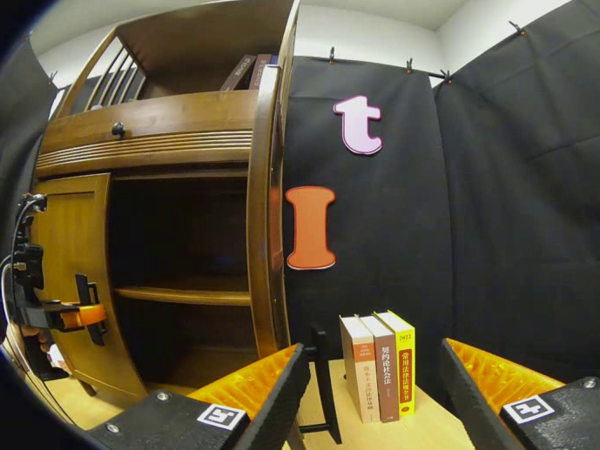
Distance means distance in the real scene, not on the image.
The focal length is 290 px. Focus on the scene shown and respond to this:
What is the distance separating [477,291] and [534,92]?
882 millimetres

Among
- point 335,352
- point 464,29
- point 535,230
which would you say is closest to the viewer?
point 535,230

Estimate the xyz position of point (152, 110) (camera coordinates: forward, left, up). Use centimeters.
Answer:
(43.6, 29.6, 23.3)

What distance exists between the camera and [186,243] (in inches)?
32.82

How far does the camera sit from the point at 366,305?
100.7 cm

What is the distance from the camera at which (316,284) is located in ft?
3.351

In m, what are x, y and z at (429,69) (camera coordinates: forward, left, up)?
(1.195, -0.666, 0.998)

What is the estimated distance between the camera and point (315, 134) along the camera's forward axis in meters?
1.074

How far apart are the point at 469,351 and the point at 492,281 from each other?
943 millimetres

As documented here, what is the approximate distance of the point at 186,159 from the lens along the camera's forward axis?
1.388ft

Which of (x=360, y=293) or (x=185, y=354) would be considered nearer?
(x=185, y=354)

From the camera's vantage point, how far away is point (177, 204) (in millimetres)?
839

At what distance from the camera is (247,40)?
72.4 cm

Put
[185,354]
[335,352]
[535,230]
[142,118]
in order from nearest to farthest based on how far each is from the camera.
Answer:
1. [142,118]
2. [535,230]
3. [185,354]
4. [335,352]

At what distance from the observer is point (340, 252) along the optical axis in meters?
1.029

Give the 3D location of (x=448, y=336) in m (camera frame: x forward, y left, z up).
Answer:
(0.964, -0.592, -0.551)

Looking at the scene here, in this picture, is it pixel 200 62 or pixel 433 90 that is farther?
pixel 433 90

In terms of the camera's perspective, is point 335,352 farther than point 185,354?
Yes

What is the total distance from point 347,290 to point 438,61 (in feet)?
7.892

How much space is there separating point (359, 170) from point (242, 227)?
53.0 centimetres

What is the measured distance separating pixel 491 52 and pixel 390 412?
1.519m

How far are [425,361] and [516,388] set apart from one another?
1.148m

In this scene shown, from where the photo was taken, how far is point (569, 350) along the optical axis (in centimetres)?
42.2
